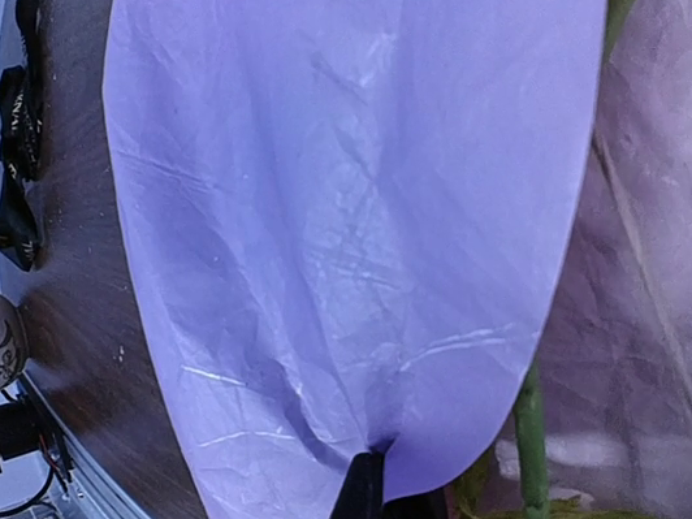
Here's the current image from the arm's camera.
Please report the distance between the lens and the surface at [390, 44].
8.7cm.
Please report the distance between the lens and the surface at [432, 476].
8.2cm.
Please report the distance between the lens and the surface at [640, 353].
6.7cm.
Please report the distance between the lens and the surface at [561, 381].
7.7cm.
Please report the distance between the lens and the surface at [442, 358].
8.5cm.
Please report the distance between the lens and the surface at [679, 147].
5.7cm.
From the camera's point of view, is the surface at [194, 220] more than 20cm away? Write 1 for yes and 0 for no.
0
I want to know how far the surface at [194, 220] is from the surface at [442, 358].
9.0cm.
